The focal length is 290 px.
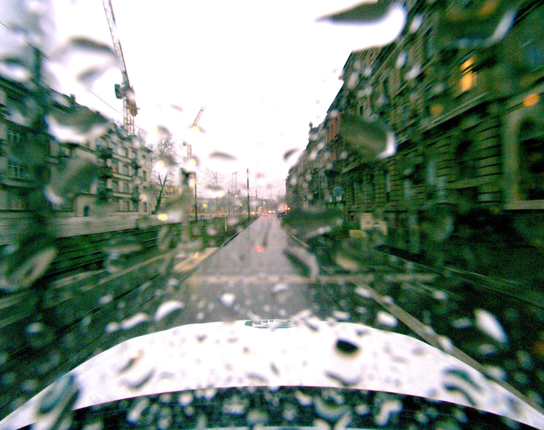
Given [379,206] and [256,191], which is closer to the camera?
[379,206]

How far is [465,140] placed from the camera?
15.3 meters

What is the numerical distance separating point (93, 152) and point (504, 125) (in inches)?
1804

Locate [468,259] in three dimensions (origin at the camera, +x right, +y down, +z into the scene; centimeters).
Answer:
(578, 130, 874)

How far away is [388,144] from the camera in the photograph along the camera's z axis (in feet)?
77.5

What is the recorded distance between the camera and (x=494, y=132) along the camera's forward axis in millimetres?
13208

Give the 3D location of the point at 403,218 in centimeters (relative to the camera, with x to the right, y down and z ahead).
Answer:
(1022, 29, 2279)

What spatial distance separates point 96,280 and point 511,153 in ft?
51.8

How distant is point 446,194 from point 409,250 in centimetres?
807

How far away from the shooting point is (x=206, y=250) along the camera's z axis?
38.8 ft

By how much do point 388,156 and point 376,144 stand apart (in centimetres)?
180

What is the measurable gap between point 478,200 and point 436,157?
334cm

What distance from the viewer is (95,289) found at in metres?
4.20

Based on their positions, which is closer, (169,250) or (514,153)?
(169,250)

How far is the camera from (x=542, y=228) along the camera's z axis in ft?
37.3

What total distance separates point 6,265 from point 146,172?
5335 centimetres

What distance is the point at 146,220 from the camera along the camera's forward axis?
3314 centimetres

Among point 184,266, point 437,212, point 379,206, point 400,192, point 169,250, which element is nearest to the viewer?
point 169,250

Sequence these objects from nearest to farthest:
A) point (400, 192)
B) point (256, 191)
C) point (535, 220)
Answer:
point (535, 220), point (400, 192), point (256, 191)

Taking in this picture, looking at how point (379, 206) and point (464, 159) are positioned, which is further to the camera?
point (379, 206)

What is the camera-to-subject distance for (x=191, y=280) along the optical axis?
21.7 feet

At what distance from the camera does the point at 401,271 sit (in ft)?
24.3

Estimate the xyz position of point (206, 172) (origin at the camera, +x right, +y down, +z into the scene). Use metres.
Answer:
(-4.49, -2.85, 19.46)
